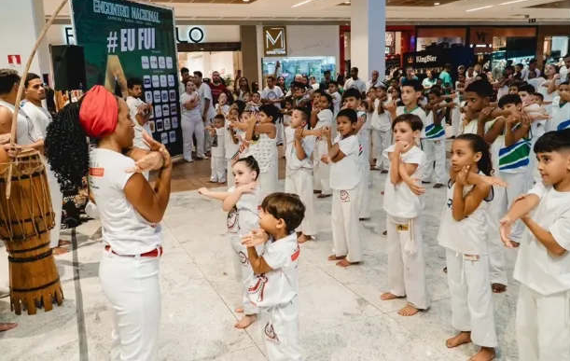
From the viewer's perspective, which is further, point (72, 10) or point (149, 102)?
point (149, 102)

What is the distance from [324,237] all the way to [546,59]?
22.6 meters

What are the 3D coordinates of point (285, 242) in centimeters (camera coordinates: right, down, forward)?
(0, 28, 220)

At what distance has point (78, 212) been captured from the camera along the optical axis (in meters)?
5.69

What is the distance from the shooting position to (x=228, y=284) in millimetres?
3832

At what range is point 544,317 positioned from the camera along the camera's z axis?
7.25 ft

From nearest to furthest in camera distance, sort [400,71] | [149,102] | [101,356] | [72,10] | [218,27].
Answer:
1. [101,356]
2. [72,10]
3. [149,102]
4. [400,71]
5. [218,27]

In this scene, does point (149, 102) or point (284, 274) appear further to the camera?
point (149, 102)

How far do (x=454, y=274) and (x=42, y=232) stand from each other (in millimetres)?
2759

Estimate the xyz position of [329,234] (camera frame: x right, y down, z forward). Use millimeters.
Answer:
(454, 549, 4991)

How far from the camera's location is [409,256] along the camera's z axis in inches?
125

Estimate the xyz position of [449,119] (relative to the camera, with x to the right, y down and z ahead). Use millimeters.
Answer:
(4564, -1685, 13677)

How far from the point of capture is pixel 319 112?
5715 mm

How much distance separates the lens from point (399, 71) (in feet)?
46.6

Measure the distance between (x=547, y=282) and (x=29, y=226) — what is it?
10.4 ft

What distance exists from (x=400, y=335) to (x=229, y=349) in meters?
1.03

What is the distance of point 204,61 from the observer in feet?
67.4

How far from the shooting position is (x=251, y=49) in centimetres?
1929

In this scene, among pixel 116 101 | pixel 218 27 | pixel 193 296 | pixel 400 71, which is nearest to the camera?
pixel 116 101

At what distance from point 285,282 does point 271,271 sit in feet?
0.26

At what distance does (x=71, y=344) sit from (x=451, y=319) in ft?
7.70

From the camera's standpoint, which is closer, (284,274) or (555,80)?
(284,274)

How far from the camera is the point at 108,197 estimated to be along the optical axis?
74.6 inches
